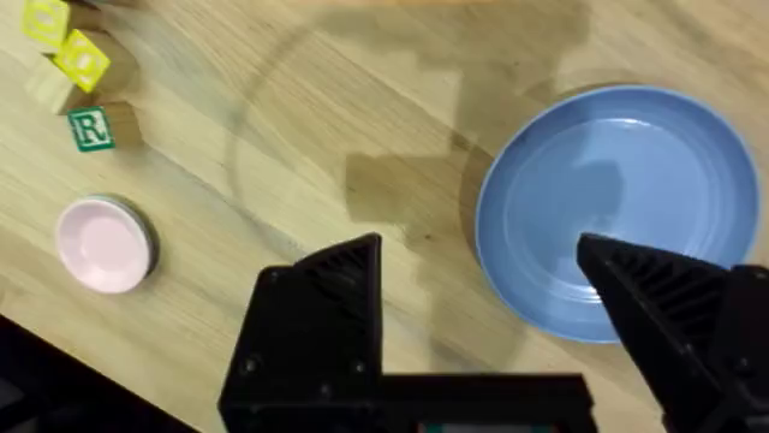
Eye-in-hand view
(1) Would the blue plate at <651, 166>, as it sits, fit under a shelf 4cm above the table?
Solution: Yes
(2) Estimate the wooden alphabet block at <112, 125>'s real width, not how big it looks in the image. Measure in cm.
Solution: ~2.9cm
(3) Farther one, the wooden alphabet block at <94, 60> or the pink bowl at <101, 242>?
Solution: The pink bowl
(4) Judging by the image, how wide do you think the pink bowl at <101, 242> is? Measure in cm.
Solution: ~8.1cm
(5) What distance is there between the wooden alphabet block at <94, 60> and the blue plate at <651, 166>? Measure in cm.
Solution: ~38.0cm
